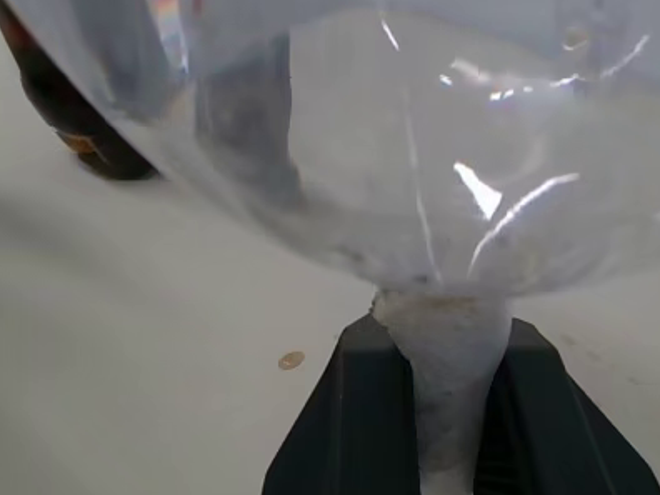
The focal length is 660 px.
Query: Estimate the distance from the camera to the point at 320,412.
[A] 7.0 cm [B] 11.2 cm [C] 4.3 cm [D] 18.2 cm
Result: [A]
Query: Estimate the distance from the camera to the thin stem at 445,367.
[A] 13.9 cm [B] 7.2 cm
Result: [B]
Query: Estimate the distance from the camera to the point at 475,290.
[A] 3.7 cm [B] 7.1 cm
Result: [B]
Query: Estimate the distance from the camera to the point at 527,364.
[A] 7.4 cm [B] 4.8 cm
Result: [A]
